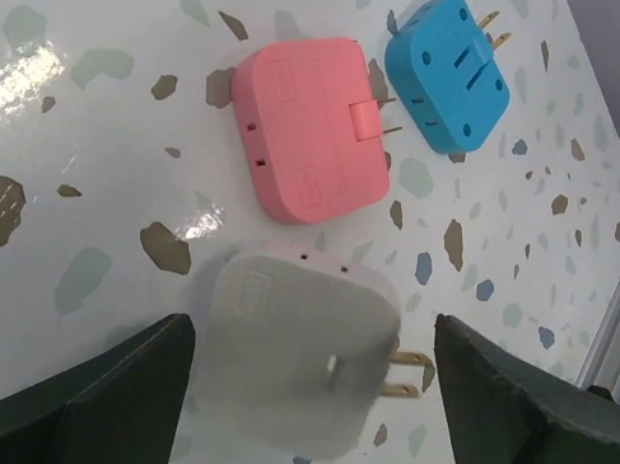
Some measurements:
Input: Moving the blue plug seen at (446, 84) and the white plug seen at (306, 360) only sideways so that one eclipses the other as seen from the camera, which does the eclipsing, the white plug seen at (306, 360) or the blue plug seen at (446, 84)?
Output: the white plug
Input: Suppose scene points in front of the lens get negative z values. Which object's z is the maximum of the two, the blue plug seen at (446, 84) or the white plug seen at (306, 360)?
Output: the white plug
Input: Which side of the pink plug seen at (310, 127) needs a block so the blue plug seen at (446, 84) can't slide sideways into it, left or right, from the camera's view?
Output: right
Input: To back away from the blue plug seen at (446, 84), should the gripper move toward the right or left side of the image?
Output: left
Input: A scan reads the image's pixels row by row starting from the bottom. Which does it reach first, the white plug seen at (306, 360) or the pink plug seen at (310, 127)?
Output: the white plug
